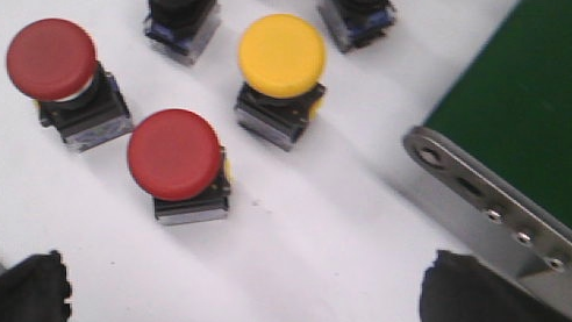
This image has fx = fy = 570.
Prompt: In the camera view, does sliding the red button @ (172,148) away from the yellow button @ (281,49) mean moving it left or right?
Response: left

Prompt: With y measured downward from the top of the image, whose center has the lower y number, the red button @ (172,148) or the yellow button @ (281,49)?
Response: the yellow button

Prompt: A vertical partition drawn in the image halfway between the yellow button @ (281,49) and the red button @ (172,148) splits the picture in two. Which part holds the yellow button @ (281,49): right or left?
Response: right

